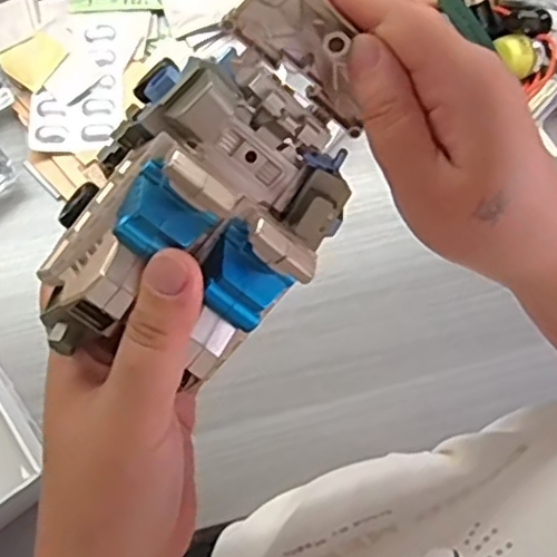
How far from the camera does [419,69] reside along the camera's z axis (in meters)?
0.247

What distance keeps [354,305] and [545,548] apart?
1.195 ft

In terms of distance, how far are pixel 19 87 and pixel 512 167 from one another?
0.497 m

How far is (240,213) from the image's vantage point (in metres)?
0.250

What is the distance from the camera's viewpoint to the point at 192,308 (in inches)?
8.96

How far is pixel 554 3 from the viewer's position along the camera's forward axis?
27.13 inches

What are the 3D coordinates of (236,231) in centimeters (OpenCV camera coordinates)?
(-1.5, -1.7, 25.1)

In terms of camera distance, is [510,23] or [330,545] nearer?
[330,545]

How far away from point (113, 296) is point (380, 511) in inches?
7.47

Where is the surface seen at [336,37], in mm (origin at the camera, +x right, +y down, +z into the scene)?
(21, -88, 254)

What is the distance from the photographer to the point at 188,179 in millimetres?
224

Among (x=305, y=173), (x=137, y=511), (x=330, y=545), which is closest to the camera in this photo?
(x=137, y=511)

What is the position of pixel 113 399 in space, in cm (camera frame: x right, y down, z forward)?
(-5.4, 3.8, 23.1)

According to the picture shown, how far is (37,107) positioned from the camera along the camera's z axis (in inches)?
23.99

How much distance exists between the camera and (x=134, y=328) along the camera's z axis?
0.228 m

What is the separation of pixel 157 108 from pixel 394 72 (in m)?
0.086

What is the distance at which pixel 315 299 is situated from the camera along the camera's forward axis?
0.612m

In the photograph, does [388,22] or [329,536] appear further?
[329,536]

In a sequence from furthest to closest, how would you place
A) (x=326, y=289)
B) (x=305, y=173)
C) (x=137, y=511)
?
(x=326, y=289), (x=305, y=173), (x=137, y=511)

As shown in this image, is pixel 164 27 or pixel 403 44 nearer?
pixel 403 44

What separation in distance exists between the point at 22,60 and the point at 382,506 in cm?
48.7

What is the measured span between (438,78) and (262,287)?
0.095 metres

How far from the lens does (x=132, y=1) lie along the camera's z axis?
2.132 feet
